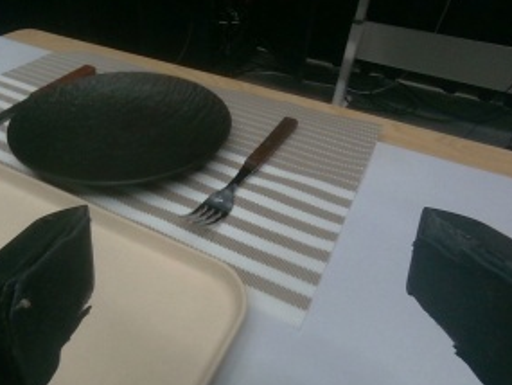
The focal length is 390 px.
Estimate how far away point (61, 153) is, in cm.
34.7
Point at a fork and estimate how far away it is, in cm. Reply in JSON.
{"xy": [212, 211], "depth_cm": 31.2}
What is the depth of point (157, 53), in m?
1.61
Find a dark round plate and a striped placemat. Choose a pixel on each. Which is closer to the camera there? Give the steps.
Dark round plate: at (123, 128), depth ~ 38.9 cm
Striped placemat: at (273, 238), depth ~ 29.4 cm
Comparison: 29.4 < 38.9
Closer to the camera: striped placemat
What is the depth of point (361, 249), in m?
0.29
